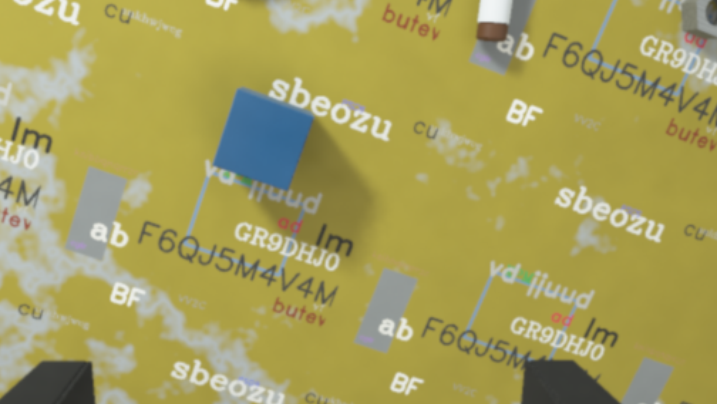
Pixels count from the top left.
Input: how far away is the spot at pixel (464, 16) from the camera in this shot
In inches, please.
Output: ~13.3 inches
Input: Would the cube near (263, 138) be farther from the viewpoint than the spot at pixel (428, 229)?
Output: No
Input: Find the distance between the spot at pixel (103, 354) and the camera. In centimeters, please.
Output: ~35.7 centimeters
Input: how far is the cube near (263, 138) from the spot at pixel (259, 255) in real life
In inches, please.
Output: ~3.3 inches
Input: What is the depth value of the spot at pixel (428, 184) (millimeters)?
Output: ~357 millimeters
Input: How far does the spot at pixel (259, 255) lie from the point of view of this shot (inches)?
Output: ~14.0 inches
